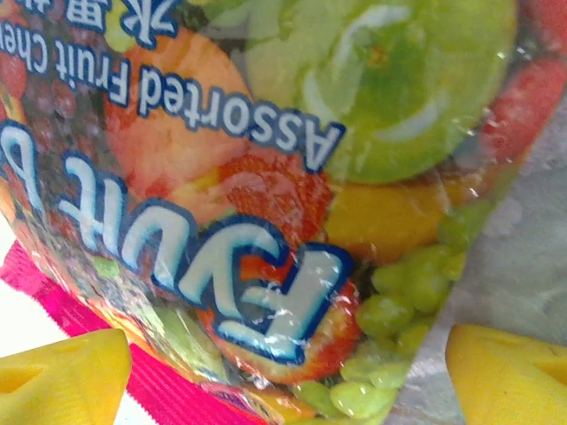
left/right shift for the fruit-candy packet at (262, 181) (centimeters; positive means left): +0.6
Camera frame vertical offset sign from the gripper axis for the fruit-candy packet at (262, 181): up
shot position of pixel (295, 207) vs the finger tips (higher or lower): higher
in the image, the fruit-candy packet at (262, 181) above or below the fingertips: above
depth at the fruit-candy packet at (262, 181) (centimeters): 7.1
